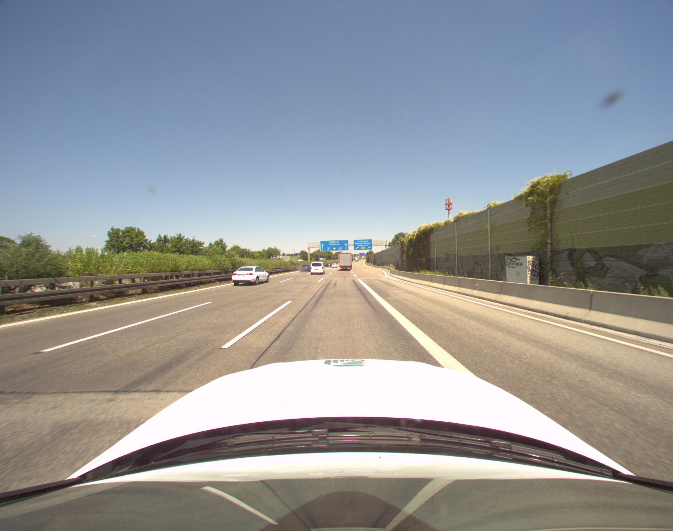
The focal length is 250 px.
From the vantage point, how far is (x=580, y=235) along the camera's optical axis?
8779mm

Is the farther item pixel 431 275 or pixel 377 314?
pixel 431 275

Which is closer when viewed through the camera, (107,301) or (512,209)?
(107,301)

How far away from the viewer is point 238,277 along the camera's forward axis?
1669 centimetres

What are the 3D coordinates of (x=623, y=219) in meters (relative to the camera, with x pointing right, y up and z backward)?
(8.34, 1.28, -7.44)

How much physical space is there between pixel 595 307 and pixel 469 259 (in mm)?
10302

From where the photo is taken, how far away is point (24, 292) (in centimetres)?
839

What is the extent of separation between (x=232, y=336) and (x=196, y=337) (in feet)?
2.69

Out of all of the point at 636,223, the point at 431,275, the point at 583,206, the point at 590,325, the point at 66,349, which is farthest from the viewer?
the point at 431,275

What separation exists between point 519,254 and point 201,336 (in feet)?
43.4

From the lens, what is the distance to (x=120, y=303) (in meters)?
10.6

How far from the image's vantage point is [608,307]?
6061mm

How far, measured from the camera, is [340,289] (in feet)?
52.1

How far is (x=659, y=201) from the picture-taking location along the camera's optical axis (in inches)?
258

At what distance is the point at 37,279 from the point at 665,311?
1715 cm

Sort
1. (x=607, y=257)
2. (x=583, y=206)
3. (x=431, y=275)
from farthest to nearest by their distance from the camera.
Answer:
(x=431, y=275)
(x=583, y=206)
(x=607, y=257)

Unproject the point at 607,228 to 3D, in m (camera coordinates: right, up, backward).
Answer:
(8.32, 1.11, -7.88)

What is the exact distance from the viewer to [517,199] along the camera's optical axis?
38.7 ft

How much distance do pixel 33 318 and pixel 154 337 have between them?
230 inches

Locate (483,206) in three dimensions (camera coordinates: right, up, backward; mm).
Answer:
(8753, 3505, -15487)

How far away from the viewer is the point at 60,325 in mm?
7005

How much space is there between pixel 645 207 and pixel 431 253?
16216mm

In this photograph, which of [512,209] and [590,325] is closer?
[590,325]
